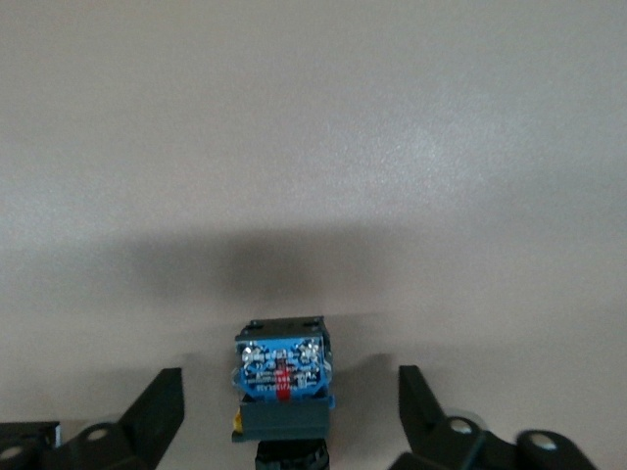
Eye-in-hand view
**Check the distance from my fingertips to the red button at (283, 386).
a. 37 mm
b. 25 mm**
b

